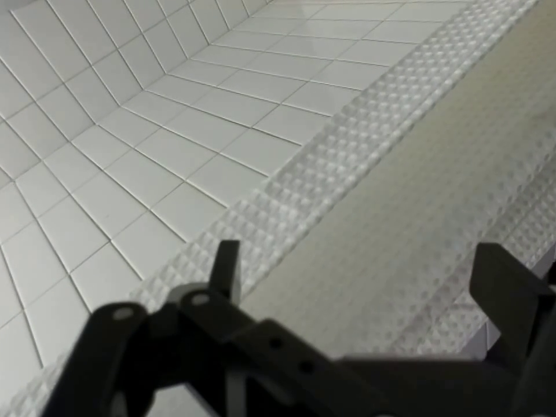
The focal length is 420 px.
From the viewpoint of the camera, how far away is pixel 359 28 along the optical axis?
2.848ft

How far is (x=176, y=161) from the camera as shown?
754 mm

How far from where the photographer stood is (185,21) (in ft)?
3.42

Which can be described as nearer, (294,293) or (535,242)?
(294,293)

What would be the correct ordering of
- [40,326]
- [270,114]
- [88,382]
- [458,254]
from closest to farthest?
1. [88,382]
2. [458,254]
3. [40,326]
4. [270,114]

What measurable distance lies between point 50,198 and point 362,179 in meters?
0.78

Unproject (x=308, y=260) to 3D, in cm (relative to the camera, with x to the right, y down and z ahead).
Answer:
(1.7, 2.9, 23.4)

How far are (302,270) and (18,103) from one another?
88.7cm

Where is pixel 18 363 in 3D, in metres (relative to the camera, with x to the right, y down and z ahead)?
(-0.326, 0.195, 0.535)

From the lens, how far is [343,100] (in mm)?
694

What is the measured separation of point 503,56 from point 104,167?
75.4 centimetres

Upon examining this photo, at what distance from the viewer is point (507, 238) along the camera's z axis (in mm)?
336

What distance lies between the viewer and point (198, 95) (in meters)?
0.93

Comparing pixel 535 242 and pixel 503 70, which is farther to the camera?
pixel 535 242

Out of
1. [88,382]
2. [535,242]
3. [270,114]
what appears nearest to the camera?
[88,382]

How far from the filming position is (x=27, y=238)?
29.54 inches

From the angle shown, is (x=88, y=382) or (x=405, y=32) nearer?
(x=88, y=382)

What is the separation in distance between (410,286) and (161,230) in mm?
472

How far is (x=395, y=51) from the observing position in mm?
742

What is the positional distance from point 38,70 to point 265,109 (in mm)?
496

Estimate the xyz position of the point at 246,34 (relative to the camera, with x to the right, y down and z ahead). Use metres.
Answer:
(-0.081, -0.446, 1.087)

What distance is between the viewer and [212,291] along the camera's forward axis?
0.12 metres

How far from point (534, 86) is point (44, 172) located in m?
0.94
